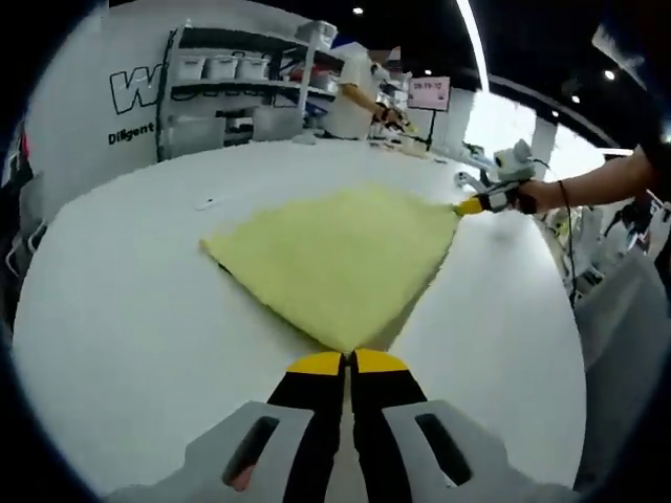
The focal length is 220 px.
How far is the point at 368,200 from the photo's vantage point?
36.9 cm

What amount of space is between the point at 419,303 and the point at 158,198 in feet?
1.55

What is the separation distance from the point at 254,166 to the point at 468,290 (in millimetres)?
549

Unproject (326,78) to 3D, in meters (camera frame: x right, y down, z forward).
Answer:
(-0.195, -2.269, 2.277)

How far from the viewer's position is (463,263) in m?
0.25

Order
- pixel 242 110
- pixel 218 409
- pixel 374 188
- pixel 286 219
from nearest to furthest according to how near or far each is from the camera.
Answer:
pixel 218 409 → pixel 286 219 → pixel 374 188 → pixel 242 110

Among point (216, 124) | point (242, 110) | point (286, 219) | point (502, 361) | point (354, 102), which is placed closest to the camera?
point (502, 361)

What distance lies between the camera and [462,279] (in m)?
0.22

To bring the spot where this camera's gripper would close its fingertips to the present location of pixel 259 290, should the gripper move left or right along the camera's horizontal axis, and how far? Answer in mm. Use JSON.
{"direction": "left", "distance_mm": 64}

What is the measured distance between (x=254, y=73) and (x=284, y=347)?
235.8 centimetres

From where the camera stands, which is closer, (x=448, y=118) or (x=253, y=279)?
(x=253, y=279)

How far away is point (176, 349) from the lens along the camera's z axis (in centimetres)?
11.8

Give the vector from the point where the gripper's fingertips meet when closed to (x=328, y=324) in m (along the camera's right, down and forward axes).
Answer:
(-0.006, 0.001, 0.025)

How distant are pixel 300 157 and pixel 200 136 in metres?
1.32

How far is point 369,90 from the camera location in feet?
3.91

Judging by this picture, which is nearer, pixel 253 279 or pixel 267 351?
pixel 267 351

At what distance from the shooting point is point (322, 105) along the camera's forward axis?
3026 mm

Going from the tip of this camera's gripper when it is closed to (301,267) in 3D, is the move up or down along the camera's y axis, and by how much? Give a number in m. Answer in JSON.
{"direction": "up", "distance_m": 0.035}

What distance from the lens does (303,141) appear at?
0.97 metres

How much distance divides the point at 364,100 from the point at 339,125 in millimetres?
264

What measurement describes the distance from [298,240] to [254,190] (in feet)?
0.68

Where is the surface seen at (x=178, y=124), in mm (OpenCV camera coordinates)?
(-1279, -997, 1185)

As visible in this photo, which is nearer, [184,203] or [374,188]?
[184,203]

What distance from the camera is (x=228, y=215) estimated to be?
286 millimetres

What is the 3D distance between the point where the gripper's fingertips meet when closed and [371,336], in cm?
3.3

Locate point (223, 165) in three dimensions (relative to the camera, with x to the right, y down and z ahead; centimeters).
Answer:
(-32.6, -23.8, 52.4)

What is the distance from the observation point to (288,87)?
1.93m
